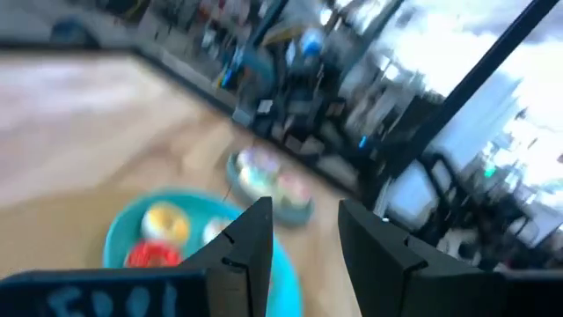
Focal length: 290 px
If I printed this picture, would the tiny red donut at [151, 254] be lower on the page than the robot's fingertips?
Yes.
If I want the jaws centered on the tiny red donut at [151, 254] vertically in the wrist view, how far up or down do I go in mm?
92 mm down.
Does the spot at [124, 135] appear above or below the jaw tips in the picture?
Above.
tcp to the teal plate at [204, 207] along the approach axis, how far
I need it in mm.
~199 mm.
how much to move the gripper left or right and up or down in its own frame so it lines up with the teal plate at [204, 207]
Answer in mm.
104 mm left; 108 mm down.
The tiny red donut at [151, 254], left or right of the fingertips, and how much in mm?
117 mm left.
